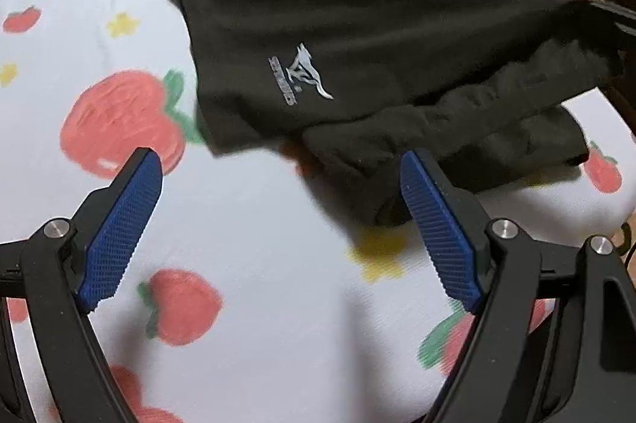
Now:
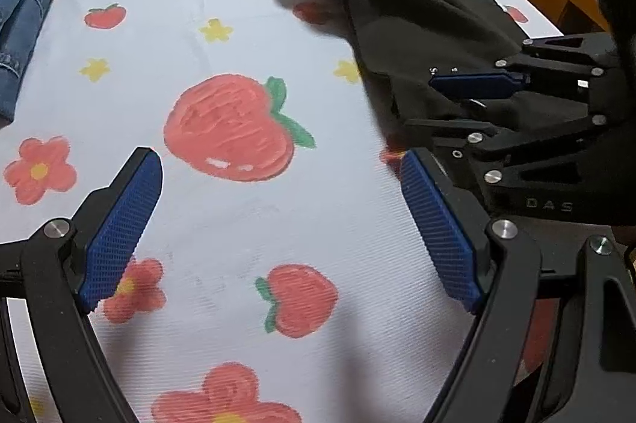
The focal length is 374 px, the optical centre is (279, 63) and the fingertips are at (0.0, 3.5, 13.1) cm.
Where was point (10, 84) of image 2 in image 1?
out of view
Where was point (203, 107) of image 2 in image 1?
[100, 105]
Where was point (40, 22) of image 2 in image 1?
out of view
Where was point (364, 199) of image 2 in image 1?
[274, 194]
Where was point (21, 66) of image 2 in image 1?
out of view
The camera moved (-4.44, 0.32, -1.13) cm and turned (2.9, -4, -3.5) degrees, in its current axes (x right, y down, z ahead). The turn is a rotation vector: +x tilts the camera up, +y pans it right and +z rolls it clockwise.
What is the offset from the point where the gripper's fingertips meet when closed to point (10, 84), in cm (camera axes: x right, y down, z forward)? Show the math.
Same point in image 1: out of view, so can't triangulate
Estimated depth: about 17.4 cm
Right of the camera: about -15.4 cm
Down from the camera: about 1.2 cm
Offset = (right, down, depth) - fingertips = (-15.4, 1.2, 17.4) - (0.0, 3.5, 13.1) = (-15.4, -2.3, 4.3) cm
Between the fingers? no
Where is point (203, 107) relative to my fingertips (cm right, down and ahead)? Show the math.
Same point in image 1: (100, 105)
Lens distortion: too large to triangulate
Estimated depth: about 20.3 cm
Right of the camera = (x - centre x) * depth / focal length = (203 - 279) * 20.3 / 374 = -4.1 cm
Down from the camera = (y - centre y) * depth / focal length = (107 - 63) * 20.3 / 374 = 2.4 cm
Offset = (right, down, depth) - fingertips = (-4.1, 2.4, 20.3) - (0.0, 3.5, 13.1) = (-4.1, -1.1, 7.2) cm
Between the fingers? no
